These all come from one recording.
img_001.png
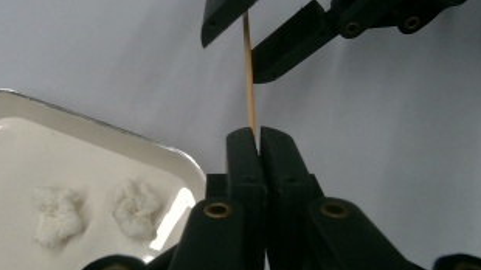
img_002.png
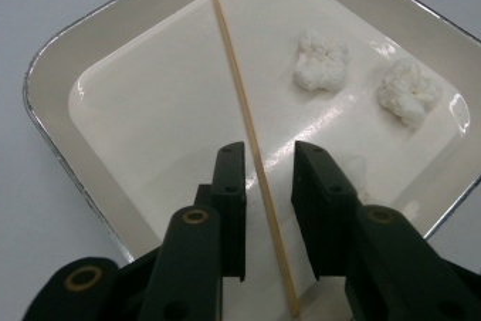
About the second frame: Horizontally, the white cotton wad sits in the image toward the right.
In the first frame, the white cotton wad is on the left.
